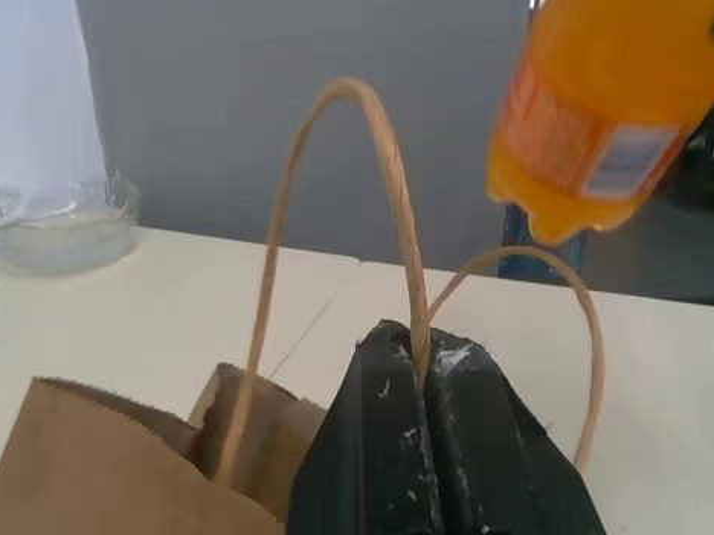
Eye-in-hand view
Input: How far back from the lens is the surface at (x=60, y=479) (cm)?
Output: Roughly 12.6 cm
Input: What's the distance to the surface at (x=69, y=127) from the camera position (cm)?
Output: Roughly 81.2 cm
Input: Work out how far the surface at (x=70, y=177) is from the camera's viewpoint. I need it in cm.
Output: Roughly 82.9 cm
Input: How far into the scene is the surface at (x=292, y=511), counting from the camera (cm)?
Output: Roughly 6.3 cm
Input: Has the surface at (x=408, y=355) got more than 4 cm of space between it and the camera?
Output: Yes
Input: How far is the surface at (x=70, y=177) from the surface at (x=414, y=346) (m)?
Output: Roughly 0.854 m
